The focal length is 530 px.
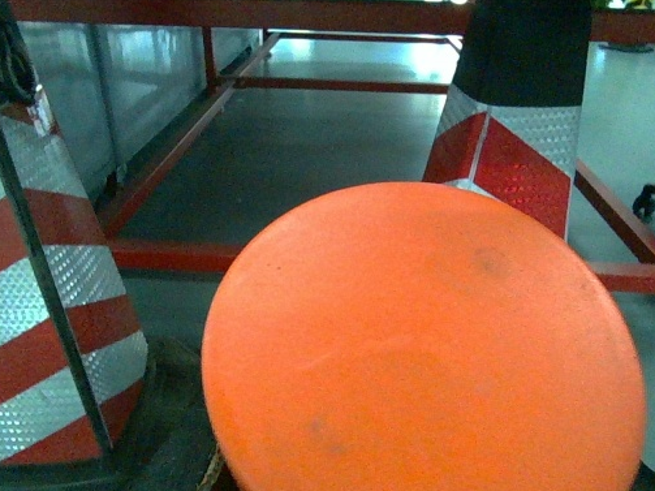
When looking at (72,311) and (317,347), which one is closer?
(317,347)

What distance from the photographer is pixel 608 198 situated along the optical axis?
123.9cm

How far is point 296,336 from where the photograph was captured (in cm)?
6.1

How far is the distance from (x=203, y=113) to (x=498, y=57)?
140.5 cm

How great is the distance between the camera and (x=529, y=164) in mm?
538

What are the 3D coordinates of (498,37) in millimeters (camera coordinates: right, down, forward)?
(160, -197, 496)

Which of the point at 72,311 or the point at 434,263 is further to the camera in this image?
the point at 72,311

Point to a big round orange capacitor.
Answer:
(425, 375)

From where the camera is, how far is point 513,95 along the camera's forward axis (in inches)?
20.07

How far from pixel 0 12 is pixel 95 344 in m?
0.351

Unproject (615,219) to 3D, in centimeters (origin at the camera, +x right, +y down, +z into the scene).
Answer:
(64.5, -5.9, 117.2)

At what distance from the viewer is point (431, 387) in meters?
0.060

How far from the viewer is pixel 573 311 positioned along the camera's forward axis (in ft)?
0.205

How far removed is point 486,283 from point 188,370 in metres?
0.807

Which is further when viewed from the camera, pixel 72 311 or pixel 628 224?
pixel 628 224

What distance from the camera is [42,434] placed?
597 millimetres

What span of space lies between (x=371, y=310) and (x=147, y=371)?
78.3 centimetres

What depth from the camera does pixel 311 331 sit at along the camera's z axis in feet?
0.201
